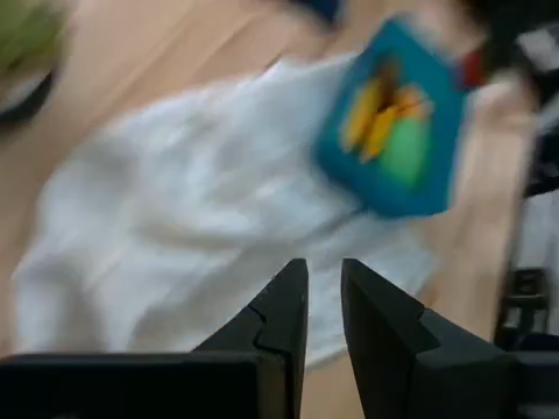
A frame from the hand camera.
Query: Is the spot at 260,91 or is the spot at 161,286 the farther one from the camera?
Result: spot at 260,91
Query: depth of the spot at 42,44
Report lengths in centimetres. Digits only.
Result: 21.7
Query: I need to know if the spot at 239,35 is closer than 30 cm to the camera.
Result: no
